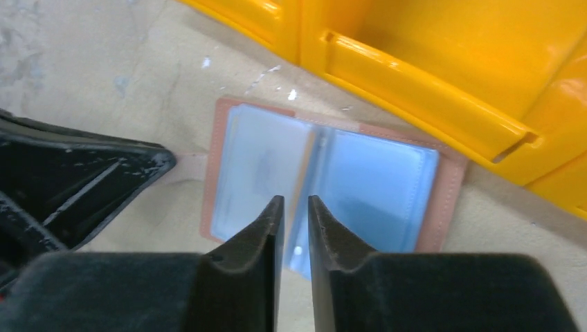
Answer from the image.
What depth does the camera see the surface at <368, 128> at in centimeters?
17.8
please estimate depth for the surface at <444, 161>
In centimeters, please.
16.6
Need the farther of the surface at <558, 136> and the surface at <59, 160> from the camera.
surface at <59, 160>
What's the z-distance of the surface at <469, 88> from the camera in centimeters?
15.7
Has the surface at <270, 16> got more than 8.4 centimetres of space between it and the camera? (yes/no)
Yes
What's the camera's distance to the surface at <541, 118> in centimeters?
14.2
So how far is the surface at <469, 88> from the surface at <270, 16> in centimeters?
10.9
